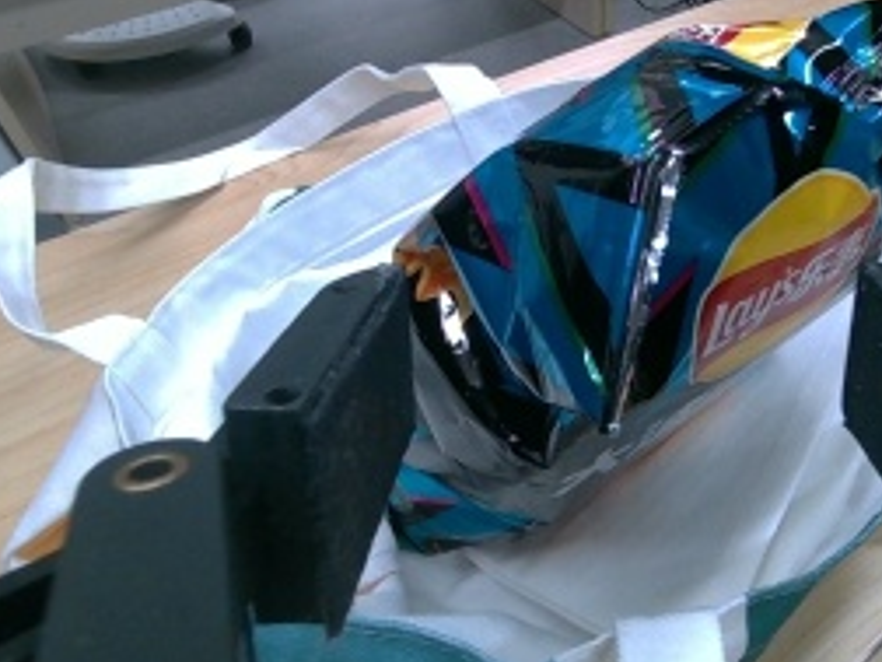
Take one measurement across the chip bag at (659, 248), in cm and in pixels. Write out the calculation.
Actual span ~ 7.2 cm
Edge pixels: (557, 114), (746, 362)
Span in pixels = sqrt((746 - 557)**2 + (362 - 114)**2) = 312 px
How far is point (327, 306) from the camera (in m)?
0.090
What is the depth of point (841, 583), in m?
0.267
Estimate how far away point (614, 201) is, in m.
0.138
